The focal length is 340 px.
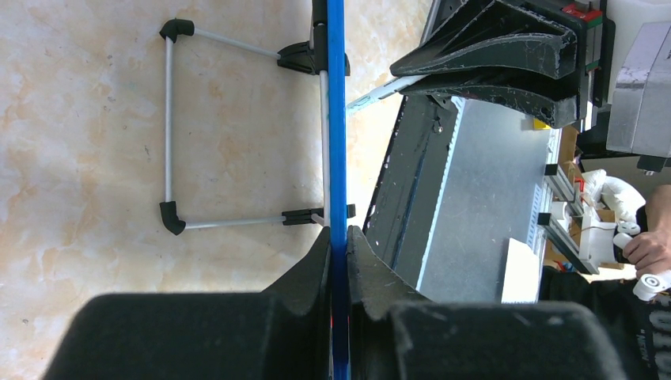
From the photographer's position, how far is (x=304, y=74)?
0.34 meters

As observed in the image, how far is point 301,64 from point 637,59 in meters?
0.25

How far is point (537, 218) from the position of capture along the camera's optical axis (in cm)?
76.4

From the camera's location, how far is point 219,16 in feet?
0.92

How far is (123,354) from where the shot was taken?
1.19 inches

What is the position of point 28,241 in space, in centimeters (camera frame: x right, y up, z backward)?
(-18.5, -3.0, -19.9)

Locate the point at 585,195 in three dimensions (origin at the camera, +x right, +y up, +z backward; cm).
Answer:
(70.8, -1.7, -98.2)

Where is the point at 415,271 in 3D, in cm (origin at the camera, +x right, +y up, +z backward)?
(9.7, -10.8, -45.0)

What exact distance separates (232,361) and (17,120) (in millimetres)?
250

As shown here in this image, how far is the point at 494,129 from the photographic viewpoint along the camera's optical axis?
621mm

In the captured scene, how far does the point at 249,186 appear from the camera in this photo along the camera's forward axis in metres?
0.30

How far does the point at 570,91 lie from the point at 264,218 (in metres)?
0.24

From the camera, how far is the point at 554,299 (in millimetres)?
1016

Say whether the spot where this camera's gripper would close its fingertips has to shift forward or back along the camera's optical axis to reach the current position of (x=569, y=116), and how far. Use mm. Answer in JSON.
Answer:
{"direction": "forward", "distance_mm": 44}

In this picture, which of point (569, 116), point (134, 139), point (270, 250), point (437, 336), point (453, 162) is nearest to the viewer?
point (437, 336)

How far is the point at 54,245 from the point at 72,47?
0.12 m

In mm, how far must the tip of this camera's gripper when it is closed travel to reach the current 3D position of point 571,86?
151

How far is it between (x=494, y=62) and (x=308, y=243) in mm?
225

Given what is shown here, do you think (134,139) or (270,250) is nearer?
(134,139)

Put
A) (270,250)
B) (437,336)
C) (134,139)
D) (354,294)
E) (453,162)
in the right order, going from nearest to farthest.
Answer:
1. (437,336)
2. (354,294)
3. (134,139)
4. (270,250)
5. (453,162)

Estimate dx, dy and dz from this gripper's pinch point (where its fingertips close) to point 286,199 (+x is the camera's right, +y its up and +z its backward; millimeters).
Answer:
(-51, 10, -173)

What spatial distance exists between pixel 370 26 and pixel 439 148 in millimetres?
193

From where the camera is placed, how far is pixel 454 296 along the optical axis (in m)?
0.52

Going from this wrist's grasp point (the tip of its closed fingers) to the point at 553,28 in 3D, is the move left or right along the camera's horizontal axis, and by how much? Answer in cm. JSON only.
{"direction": "right", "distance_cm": 10.8}

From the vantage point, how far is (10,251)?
194mm

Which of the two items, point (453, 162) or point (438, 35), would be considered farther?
point (453, 162)

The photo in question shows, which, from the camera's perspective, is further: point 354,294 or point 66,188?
point 66,188
